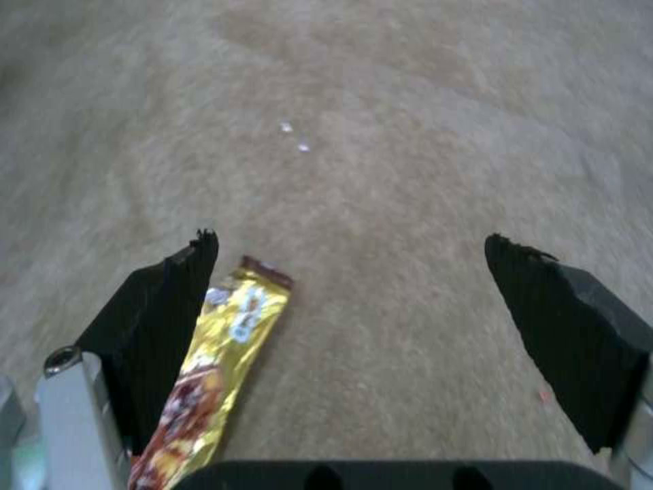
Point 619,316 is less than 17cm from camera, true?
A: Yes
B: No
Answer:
A
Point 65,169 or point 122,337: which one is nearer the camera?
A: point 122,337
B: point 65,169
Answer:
A
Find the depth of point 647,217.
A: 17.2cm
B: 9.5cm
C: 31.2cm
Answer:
C
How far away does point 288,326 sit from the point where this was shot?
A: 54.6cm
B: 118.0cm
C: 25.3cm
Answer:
C
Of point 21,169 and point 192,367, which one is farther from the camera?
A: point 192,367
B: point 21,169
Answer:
B
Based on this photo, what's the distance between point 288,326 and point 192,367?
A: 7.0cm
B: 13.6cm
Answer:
A
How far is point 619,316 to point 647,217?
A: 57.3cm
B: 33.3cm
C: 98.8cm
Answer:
B
